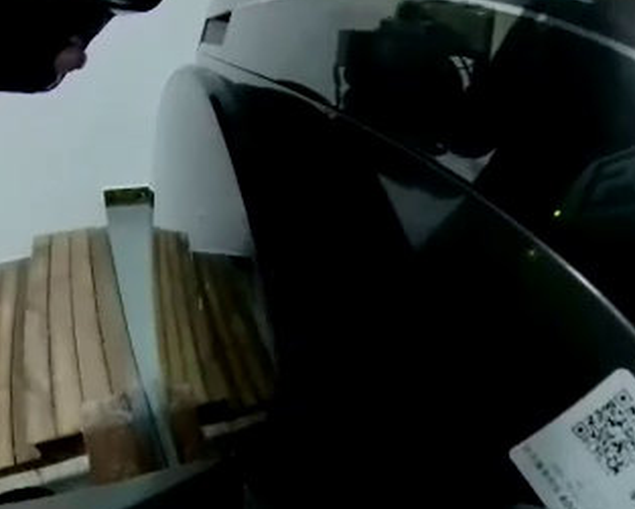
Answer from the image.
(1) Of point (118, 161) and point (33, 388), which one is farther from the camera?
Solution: point (118, 161)
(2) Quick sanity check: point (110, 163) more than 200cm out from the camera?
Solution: no
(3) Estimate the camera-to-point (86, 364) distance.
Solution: 71.8cm
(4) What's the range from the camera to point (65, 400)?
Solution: 60.8cm
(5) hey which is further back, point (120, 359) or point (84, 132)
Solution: point (84, 132)
